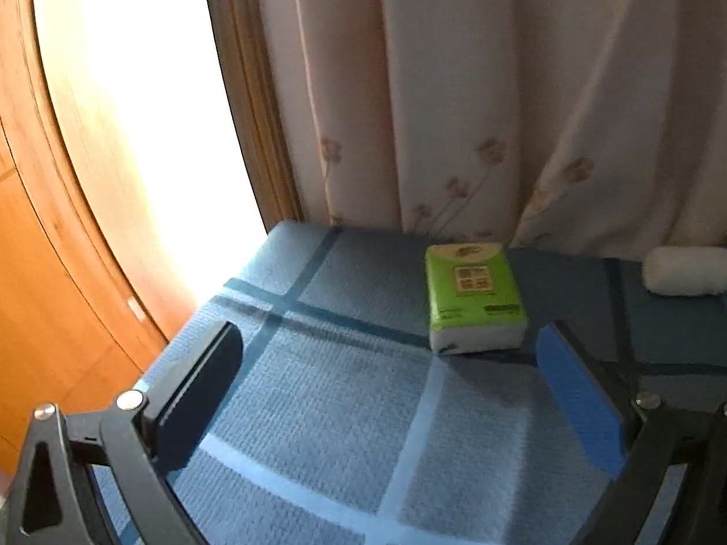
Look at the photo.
<question>If you subtract the horizontal image position of the green pack from that of the white sponge, measured from the left edge, is the result positive?
a: no
b: yes</question>
<answer>b</answer>
<question>To grab the green pack from the side while staying clear of the white sponge, approach from its right or left side, camera's view?
a: right
b: left</question>
<answer>b</answer>
